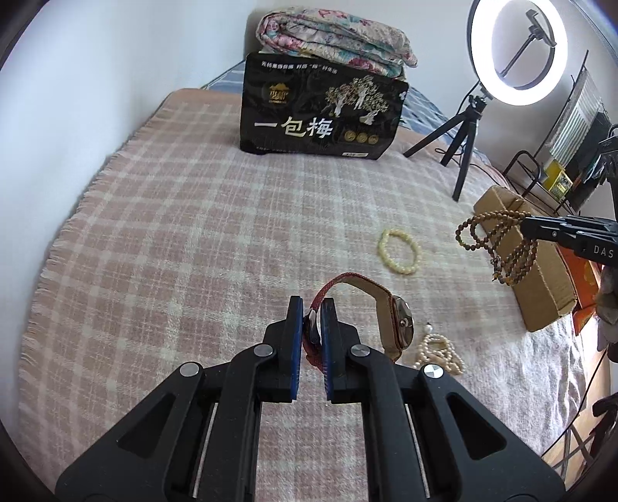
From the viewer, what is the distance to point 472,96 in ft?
0.927

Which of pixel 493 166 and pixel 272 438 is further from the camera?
pixel 493 166

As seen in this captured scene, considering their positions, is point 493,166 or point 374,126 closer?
point 374,126

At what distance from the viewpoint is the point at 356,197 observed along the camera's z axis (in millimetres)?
305

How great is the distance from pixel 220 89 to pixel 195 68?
0.100 m

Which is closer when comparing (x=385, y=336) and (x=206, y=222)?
(x=385, y=336)

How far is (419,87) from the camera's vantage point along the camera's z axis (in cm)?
130.2

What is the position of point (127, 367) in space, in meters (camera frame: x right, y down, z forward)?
(-0.145, 0.099, 0.129)

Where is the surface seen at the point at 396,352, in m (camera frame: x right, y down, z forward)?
(0.047, 0.059, 0.114)

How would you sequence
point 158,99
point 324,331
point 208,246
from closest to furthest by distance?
point 324,331
point 208,246
point 158,99

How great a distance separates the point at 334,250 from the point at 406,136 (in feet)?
1.370

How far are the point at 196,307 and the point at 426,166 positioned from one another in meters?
0.463

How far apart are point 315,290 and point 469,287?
20.7 cm

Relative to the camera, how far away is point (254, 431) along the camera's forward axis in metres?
0.047

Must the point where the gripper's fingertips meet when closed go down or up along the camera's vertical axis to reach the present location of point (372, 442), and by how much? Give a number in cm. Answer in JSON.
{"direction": "down", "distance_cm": 1.7}

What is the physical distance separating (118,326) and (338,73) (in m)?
0.371

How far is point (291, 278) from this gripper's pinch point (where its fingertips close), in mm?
85

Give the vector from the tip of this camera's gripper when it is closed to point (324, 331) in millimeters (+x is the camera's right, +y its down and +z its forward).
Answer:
(6, 1, -38)

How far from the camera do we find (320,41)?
2.510ft

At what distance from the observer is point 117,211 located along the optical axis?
20.5cm

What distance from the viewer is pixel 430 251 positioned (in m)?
0.276

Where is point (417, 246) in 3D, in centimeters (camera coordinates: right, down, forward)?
(13.2, 0.3, 27.0)

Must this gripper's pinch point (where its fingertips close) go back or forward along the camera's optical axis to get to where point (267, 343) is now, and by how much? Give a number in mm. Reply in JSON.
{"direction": "back", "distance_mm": 45}

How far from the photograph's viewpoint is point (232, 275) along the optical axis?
0.201 meters

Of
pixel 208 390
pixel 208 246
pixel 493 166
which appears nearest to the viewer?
pixel 208 390

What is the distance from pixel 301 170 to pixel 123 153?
0.279 meters

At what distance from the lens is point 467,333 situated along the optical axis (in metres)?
0.214
